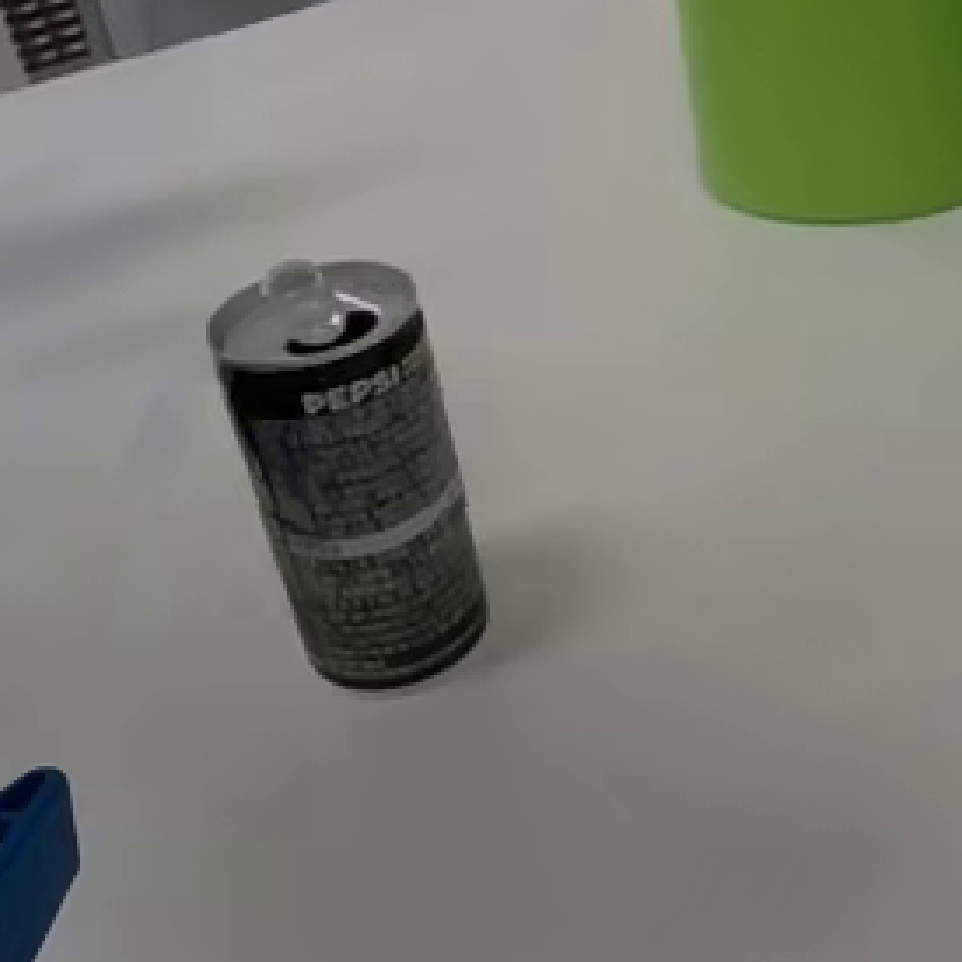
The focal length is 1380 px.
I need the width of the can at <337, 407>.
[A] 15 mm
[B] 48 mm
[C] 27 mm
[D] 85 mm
B
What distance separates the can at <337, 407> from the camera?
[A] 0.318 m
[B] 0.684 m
A
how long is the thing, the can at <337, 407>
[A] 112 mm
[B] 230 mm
A
